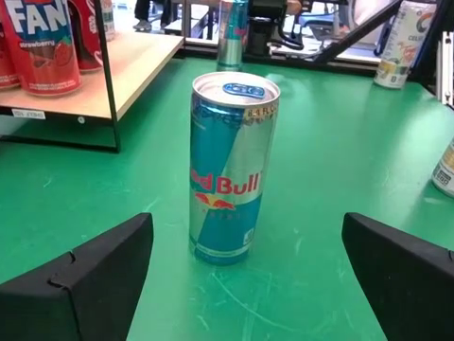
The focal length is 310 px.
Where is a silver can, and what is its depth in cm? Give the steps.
Location: (231, 46)
Endpoints: (218, 34), (245, 36)
Apparent size = √((245 − 218)² + (36 − 34)²) = 27 px
True size ≈ 5.5 cm
Distance = focal length × true size / apparent size = 310 × 5.5 / 27 = 63.1 cm
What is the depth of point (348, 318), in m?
0.219
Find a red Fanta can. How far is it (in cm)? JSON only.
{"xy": [35, 19], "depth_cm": 30.2}
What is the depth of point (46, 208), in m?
0.282
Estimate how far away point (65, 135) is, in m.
0.382
